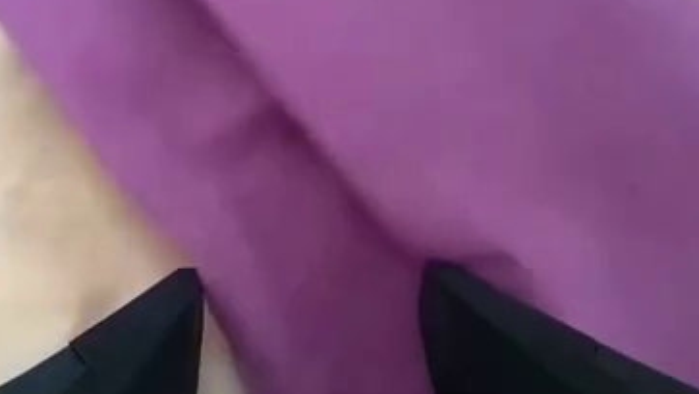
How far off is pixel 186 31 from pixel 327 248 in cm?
5.7

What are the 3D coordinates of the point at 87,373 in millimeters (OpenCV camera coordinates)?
(-28, 19, 63)

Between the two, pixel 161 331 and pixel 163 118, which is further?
pixel 163 118

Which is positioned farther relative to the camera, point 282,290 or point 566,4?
point 566,4

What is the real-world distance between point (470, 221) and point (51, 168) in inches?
3.49

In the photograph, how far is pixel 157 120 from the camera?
0.404ft

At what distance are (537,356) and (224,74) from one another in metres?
0.086

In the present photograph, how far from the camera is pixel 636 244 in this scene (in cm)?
12.3

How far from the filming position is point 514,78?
129 millimetres

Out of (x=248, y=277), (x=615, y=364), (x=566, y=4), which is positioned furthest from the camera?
(x=566, y=4)

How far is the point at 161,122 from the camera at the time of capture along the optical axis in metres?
0.123

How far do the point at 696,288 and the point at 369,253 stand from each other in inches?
2.31

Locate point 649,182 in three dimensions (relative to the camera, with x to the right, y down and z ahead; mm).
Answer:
(56, -3, 127)

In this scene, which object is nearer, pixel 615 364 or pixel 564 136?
pixel 615 364

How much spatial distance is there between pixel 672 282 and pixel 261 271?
0.075m

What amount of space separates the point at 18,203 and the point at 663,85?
135mm

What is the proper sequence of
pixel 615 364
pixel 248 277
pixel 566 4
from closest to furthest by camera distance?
pixel 615 364 → pixel 248 277 → pixel 566 4

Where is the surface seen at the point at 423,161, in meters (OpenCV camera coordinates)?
(0.013, -0.007, 0.120)

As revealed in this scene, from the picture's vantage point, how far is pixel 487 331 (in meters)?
0.085

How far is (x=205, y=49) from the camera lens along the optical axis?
0.132 meters

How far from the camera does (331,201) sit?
0.407ft

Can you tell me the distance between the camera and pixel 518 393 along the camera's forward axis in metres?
0.079

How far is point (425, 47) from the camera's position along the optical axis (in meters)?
0.128
